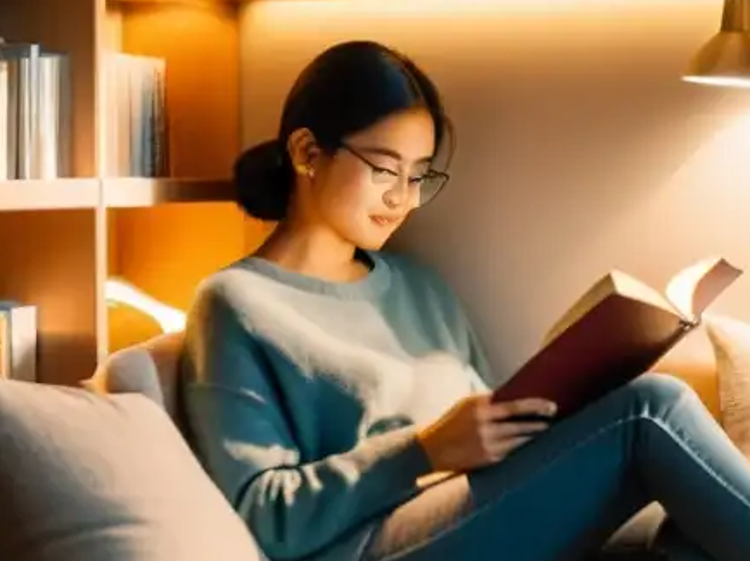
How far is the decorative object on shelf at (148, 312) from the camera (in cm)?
389.1
